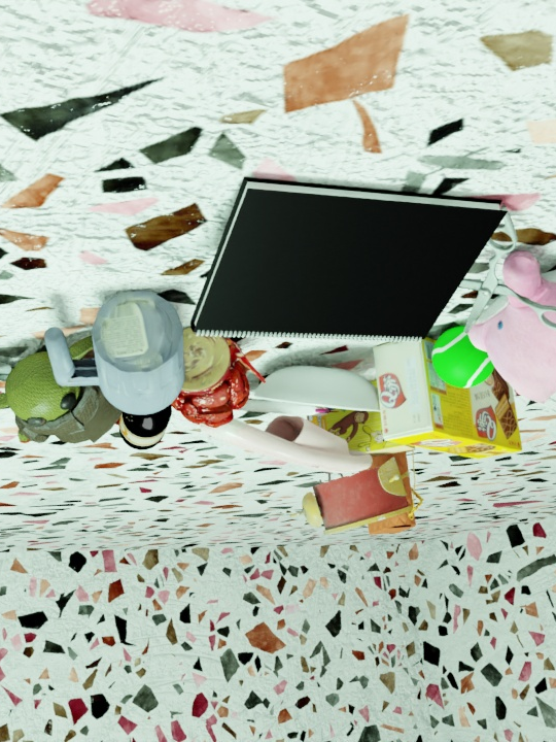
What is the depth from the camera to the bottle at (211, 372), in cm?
96.2
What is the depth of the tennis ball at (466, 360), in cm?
99.1
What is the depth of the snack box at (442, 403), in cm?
109.4
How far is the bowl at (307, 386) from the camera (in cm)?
107.3
